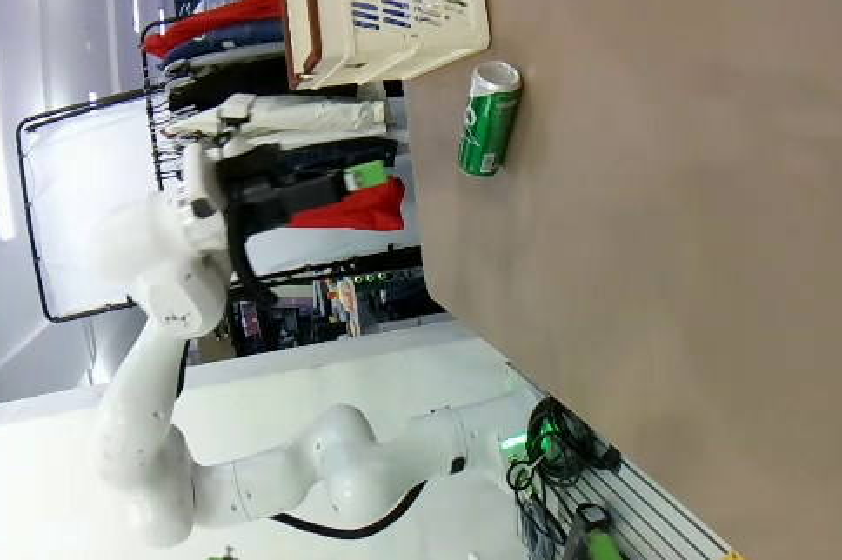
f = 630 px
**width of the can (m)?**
0.053 meters.

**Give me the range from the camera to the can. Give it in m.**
0.644 meters.

